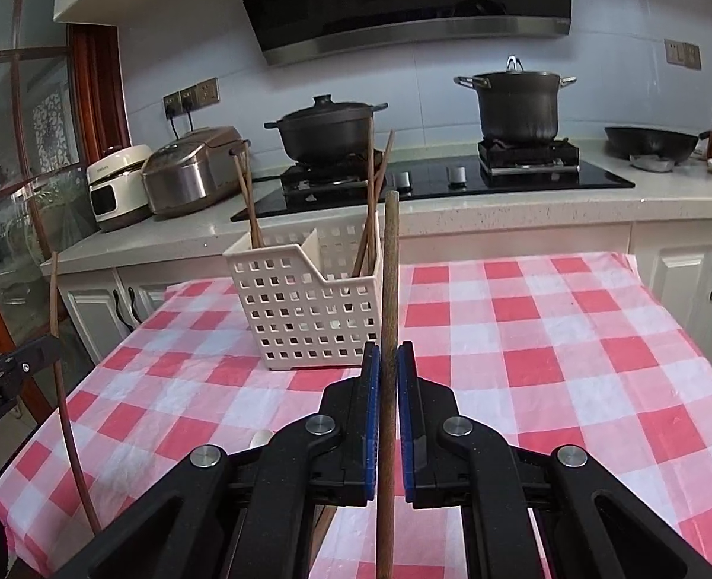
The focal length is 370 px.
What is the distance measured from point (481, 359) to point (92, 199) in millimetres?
1201

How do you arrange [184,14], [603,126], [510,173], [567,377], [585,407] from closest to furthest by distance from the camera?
[585,407] < [567,377] < [510,173] < [603,126] < [184,14]

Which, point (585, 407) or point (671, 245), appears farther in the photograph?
point (671, 245)

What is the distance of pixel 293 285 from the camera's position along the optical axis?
1.151 ft

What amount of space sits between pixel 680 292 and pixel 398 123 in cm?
90.8

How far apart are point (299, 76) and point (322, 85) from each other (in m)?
0.09

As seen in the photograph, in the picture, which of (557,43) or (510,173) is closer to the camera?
(510,173)

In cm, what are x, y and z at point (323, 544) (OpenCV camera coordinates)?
(-2.7, 18.1, 21.4)

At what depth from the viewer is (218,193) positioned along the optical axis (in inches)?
37.11

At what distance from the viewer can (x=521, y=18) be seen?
0.72 m

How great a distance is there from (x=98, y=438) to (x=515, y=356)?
48.5cm

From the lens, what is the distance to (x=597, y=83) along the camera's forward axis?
83.0 centimetres

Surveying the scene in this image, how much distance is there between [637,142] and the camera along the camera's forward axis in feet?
2.31

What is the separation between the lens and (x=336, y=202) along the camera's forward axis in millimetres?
691

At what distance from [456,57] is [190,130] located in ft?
3.17

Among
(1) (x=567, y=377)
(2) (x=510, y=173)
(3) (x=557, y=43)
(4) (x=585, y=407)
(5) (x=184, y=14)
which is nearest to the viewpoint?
(4) (x=585, y=407)

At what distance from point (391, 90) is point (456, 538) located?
43.78 inches

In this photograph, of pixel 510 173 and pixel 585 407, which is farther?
pixel 510 173

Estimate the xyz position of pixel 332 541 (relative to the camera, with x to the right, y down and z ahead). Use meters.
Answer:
(-0.021, 0.179, 0.215)

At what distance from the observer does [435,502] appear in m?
0.06

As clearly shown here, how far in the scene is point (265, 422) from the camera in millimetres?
336

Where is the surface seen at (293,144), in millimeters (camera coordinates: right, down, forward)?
(-150, -332, 793)

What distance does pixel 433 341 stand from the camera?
41.0 centimetres
